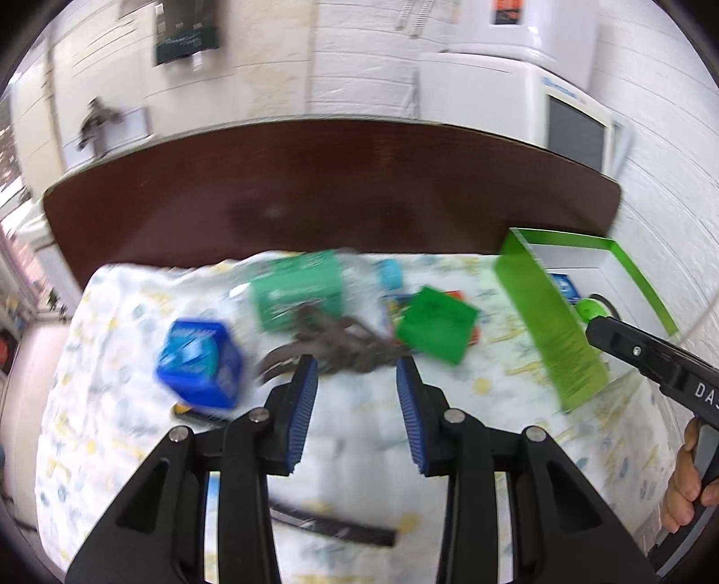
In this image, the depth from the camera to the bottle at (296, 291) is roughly 0.223 m.
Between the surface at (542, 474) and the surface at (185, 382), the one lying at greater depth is the surface at (185, 382).
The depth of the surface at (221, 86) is 0.492 m.
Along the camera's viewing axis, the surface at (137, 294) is 0.261 m out.
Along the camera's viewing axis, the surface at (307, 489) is 0.153 m out.
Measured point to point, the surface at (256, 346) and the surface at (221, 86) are 0.690 m apart.
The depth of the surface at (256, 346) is 0.234 m.
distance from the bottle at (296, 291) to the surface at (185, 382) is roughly 0.115 m
